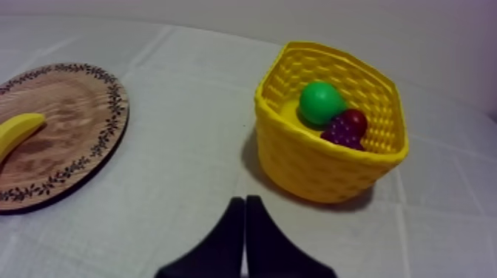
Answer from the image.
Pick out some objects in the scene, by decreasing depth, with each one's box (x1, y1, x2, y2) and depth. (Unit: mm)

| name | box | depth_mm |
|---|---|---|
| green toy fruit | [300, 82, 346, 125] | 403 |
| red toy fruit | [340, 109, 368, 137] | 401 |
| round wooden plate | [0, 64, 129, 213] | 368 |
| yellow toy banana | [0, 113, 45, 163] | 287 |
| yellow basket | [255, 41, 408, 203] | 284 |

